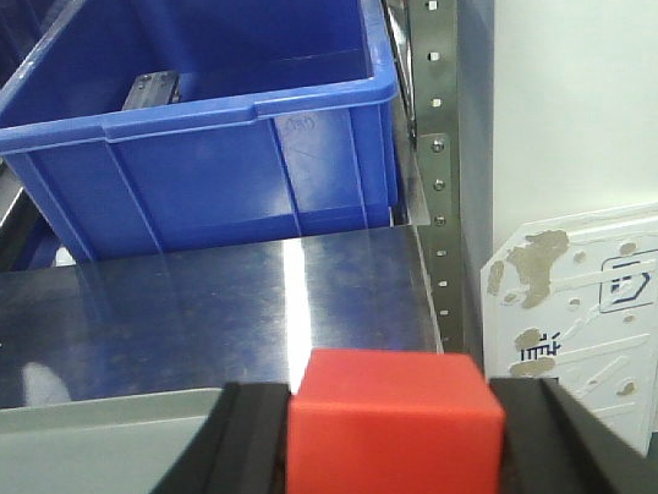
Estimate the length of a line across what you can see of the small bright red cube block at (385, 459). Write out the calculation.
Physical size ≈ 3.5 cm
Edges: (286, 459), (502, 459)
Size in the image = 502 - 286 = 216 px
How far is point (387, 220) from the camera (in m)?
0.579
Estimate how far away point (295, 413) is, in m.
0.088
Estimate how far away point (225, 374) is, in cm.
42.7
